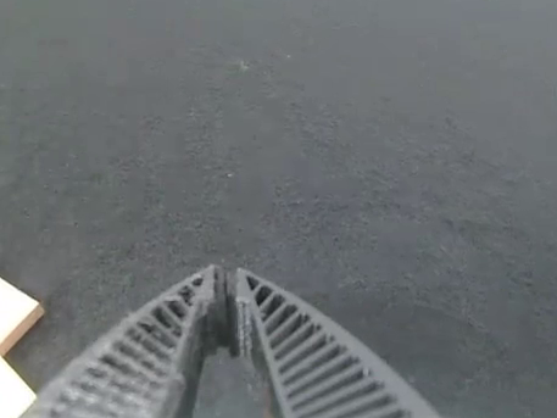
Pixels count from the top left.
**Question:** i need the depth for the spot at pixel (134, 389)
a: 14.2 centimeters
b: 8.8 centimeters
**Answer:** b

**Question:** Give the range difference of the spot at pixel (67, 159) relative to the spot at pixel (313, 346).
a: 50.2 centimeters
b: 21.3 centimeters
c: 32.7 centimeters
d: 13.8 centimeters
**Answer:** d

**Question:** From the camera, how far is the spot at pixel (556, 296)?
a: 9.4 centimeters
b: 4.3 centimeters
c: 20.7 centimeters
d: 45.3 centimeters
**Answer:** c

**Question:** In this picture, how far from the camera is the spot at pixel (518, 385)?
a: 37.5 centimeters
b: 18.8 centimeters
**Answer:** b

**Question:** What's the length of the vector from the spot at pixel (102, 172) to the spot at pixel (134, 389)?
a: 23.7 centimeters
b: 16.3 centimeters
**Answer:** b

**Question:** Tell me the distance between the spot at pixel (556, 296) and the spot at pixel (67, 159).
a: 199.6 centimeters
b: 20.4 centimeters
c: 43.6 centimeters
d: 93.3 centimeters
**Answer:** b

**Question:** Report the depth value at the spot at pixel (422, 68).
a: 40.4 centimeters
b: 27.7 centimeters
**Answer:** b

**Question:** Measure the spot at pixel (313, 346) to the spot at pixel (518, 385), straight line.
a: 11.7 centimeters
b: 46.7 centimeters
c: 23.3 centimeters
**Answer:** a

